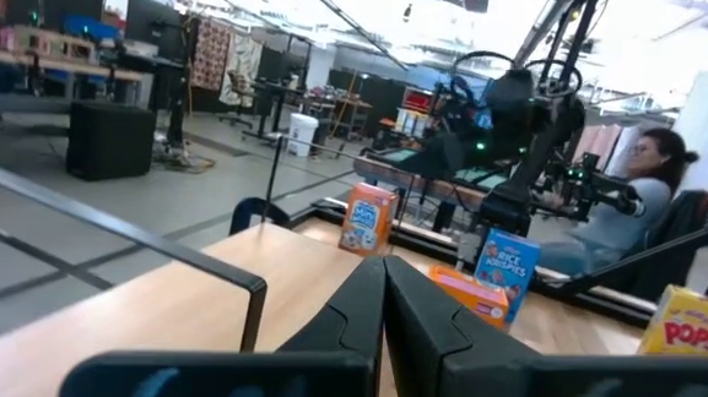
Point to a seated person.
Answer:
[643, 196]

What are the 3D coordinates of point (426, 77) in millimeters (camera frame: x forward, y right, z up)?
(4427, 799, 1336)

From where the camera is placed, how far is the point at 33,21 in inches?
123.95

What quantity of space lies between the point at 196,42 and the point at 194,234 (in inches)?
104.42

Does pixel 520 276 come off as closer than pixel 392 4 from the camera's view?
Yes

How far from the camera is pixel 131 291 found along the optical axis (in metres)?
0.355

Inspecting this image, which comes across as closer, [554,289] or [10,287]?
[554,289]

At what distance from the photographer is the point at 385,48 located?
4493mm

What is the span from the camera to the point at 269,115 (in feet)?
16.106

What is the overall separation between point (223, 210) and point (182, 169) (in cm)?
110.2

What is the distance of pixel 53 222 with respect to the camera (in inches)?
88.52

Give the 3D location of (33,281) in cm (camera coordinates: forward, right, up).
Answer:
(169.8, -139.8, -36.2)

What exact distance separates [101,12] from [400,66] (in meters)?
2.952

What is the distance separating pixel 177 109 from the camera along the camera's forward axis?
4308 mm

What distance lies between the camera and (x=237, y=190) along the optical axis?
3701mm

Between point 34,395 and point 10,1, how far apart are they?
401.4 centimetres

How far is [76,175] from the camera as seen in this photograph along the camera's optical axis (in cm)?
310.5

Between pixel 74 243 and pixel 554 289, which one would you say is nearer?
pixel 554 289
